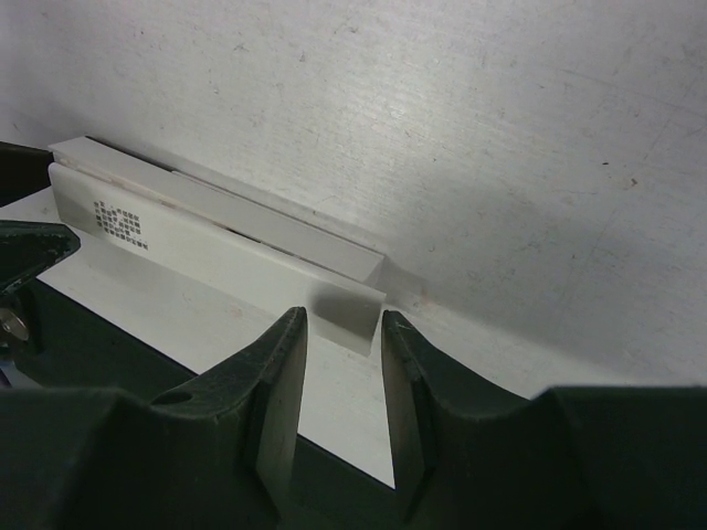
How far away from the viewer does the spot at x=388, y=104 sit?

13.7 cm

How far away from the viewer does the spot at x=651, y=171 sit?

11.6 cm

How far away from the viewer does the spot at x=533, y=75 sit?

11.7 cm

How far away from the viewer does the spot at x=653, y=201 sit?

11.9 cm

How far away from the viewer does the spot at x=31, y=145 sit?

22.7 cm

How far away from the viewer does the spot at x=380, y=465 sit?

23.1 cm

